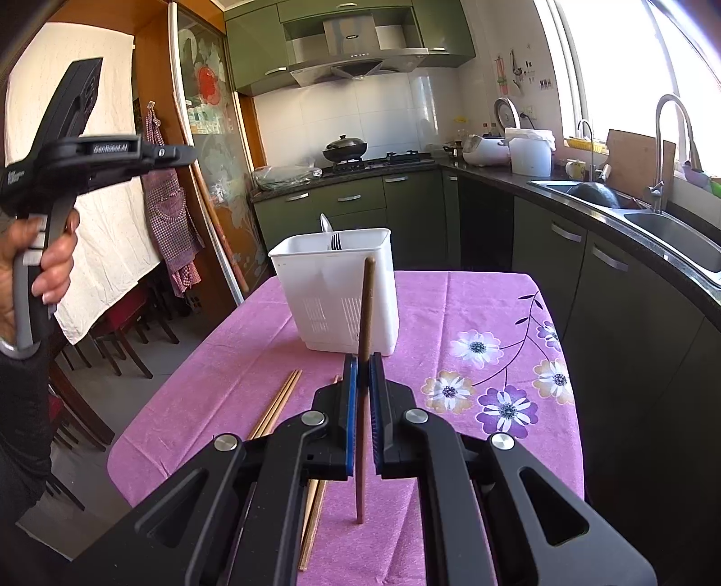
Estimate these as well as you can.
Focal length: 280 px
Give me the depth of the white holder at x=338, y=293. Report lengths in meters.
The white holder at x=338, y=293 sits about 0.321 m away.

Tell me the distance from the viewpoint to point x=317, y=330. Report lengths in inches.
Point x=317, y=330 sits about 14.5 in away.

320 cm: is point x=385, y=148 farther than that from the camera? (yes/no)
no

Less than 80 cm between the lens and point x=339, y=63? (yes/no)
no

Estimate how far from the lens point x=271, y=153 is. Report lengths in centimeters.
Roughly 199.1 cm from the viewpoint.

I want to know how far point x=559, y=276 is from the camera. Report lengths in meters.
0.685 m, roughly.

